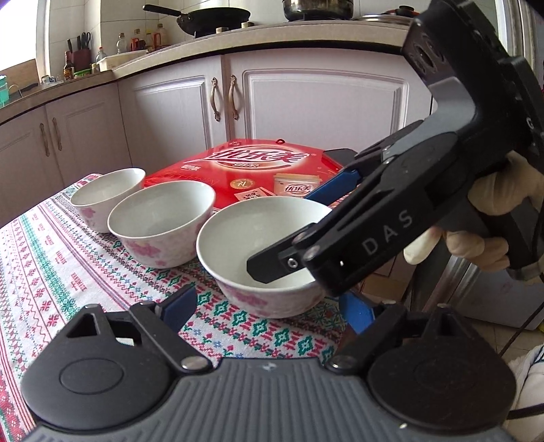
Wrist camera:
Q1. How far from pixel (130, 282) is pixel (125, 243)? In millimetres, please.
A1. Approx. 47 millimetres

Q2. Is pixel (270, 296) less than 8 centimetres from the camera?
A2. Nope

